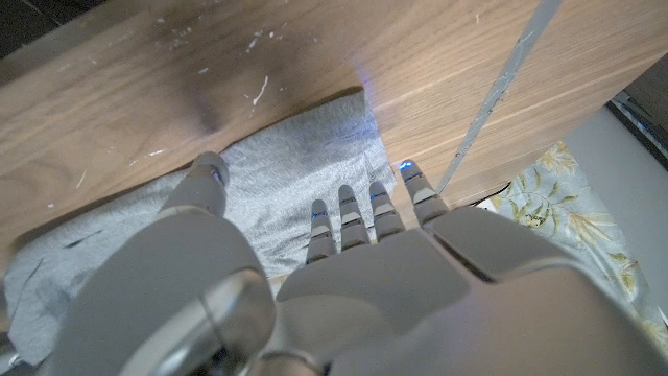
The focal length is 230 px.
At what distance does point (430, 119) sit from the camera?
0.742 ft

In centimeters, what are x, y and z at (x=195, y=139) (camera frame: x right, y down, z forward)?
(-9.1, -3.4, 15.8)

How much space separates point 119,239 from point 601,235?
0.97m

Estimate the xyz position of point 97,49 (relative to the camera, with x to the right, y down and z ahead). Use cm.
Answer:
(-10.0, -5.7, 10.0)

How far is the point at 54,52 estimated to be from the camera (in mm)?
97

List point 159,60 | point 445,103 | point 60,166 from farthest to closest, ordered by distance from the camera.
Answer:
point 445,103 → point 60,166 → point 159,60

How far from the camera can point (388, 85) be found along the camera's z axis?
0.17 m

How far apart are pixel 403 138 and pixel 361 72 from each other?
0.11 metres

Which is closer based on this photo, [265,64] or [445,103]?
[265,64]

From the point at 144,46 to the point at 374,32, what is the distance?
115 millimetres

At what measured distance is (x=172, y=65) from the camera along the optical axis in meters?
0.12

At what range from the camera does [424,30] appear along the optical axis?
0.14 meters

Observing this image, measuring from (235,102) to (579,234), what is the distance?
0.88 metres

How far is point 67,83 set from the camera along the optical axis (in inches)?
4.23

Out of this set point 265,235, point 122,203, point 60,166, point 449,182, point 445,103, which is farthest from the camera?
point 449,182

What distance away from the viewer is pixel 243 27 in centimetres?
11.0

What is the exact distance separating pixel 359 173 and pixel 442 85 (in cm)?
10.9

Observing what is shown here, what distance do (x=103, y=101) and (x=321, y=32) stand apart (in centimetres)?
11.7

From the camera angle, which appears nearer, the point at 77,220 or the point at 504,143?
the point at 77,220

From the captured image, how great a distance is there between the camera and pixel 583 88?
26.8 cm

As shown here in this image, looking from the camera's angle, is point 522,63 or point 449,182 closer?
point 522,63

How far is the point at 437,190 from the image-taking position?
0.44 metres

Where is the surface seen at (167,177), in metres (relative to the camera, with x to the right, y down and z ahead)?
(-0.124, -0.012, 0.179)
